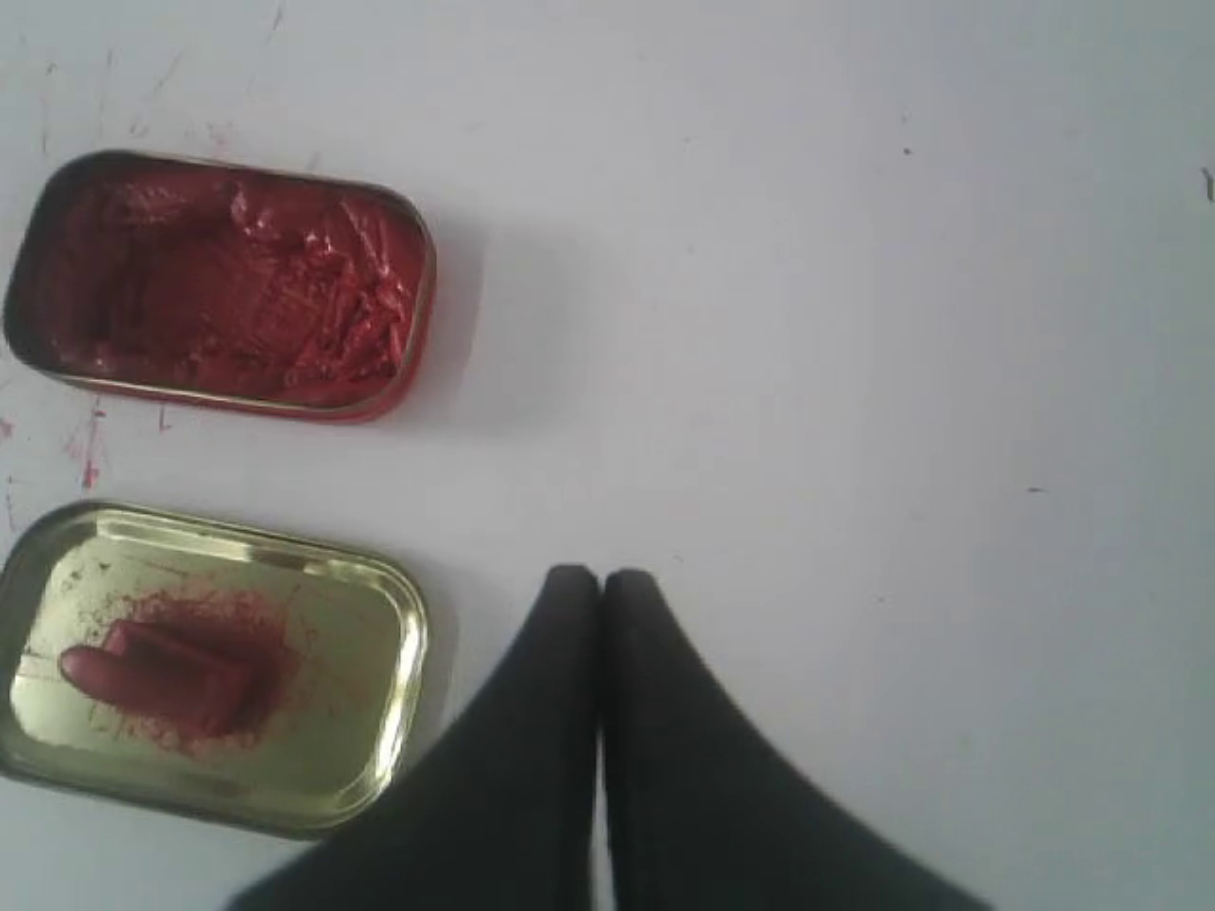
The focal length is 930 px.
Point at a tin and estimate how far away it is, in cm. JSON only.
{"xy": [230, 285], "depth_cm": 32.5}
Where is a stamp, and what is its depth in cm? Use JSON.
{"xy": [162, 672], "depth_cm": 29.0}
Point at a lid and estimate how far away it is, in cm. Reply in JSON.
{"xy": [363, 729], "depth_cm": 29.0}
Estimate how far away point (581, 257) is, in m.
0.34
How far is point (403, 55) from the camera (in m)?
0.36
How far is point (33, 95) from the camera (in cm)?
34.9
